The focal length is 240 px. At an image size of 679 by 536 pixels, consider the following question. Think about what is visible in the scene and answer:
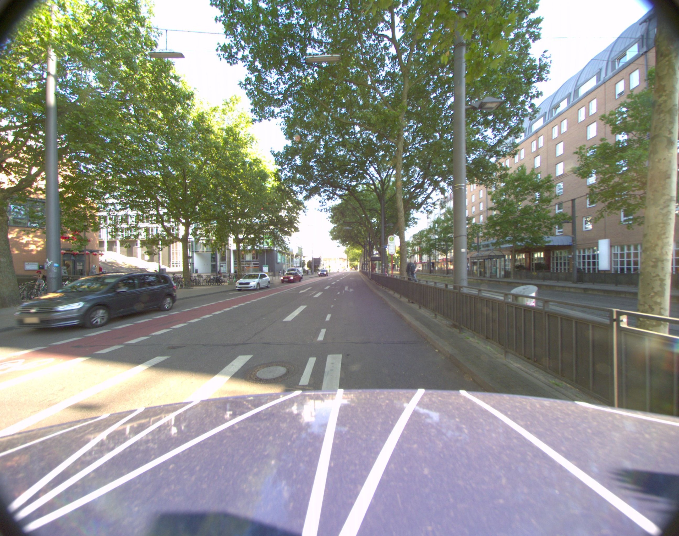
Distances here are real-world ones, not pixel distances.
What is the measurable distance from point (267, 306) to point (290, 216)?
23619mm

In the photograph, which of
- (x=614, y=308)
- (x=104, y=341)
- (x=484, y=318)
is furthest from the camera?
(x=614, y=308)

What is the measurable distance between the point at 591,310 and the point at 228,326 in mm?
13146

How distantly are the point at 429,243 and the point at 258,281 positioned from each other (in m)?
36.7

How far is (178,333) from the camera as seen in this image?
22.2ft

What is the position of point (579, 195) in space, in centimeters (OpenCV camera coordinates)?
(3038, -956, 3031)

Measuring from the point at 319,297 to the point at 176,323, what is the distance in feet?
24.4

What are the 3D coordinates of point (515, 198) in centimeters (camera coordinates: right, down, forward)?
(1587, -651, 2160)

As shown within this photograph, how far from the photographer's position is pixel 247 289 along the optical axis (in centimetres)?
1914

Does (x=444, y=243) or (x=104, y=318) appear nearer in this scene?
(x=104, y=318)

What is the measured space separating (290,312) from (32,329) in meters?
6.94

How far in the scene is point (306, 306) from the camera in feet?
35.1

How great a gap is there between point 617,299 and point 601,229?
2351 centimetres

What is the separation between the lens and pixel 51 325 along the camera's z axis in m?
6.51

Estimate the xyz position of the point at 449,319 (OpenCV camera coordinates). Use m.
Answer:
(2.46, 1.11, 5.43)

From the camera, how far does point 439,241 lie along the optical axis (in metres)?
44.9

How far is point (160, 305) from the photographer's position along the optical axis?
953cm

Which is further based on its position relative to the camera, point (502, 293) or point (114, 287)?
point (502, 293)

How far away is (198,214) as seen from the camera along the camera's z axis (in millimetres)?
18358

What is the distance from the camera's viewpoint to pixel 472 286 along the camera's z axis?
2028cm

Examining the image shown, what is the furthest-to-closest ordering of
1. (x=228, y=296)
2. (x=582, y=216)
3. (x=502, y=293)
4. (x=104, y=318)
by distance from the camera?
1. (x=582, y=216)
2. (x=228, y=296)
3. (x=502, y=293)
4. (x=104, y=318)

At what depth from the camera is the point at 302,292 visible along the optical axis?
17715 millimetres

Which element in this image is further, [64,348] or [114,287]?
[114,287]
